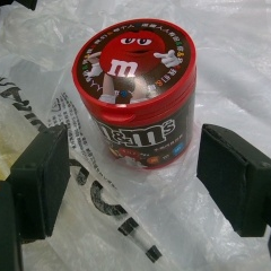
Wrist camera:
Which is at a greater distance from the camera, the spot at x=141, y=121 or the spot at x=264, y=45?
the spot at x=264, y=45

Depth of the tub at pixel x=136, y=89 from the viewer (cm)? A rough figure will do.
11 centimetres

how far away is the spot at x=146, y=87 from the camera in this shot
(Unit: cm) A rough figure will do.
11 centimetres

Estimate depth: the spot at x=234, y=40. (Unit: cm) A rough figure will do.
23 centimetres

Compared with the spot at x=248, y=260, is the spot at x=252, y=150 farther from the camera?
no

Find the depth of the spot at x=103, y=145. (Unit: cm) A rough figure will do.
18 centimetres

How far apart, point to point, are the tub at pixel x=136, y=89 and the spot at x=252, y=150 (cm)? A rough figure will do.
6 centimetres

